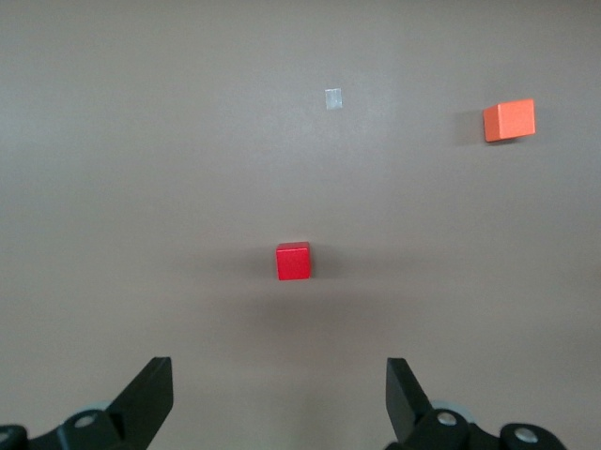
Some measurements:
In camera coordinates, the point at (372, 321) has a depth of 61 cm.
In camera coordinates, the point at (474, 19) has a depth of 53 cm.
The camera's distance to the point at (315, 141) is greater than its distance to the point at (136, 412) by 45 cm.
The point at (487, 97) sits 54 cm from the camera.
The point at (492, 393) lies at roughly 62 cm from the camera.
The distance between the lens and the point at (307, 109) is 56 cm.
